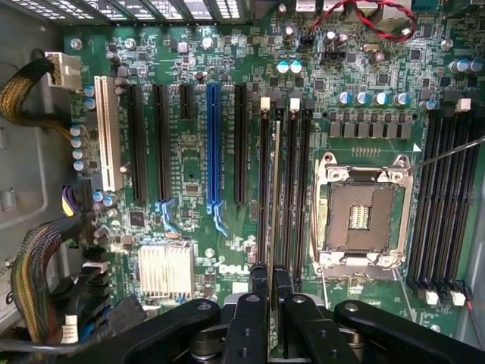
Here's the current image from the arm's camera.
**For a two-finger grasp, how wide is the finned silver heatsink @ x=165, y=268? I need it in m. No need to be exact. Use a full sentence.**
The width of the finned silver heatsink @ x=165, y=268 is 0.05 metres.

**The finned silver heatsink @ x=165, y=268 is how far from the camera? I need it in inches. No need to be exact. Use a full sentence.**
Measured from the camera, the finned silver heatsink @ x=165, y=268 is 10 inches away.

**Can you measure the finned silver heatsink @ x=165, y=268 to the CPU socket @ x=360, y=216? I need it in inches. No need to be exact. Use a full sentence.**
The actual distance between the finned silver heatsink @ x=165, y=268 and the CPU socket @ x=360, y=216 is close to 6 inches.

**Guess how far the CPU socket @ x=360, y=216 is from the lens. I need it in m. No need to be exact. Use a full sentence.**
The CPU socket @ x=360, y=216 is at a depth of 0.24 metres.

